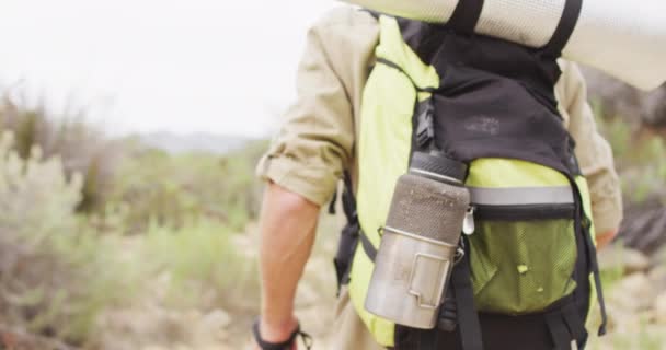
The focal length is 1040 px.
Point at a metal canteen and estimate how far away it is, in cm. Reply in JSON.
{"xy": [420, 242], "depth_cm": 149.9}
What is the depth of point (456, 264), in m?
1.543
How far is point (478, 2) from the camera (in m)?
1.559
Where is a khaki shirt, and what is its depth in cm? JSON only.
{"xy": [340, 112], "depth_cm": 169.6}
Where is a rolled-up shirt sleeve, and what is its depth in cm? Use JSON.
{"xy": [313, 126], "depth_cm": 168.4}
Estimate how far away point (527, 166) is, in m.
1.546
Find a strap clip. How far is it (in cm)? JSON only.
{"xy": [425, 124], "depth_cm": 154.4}
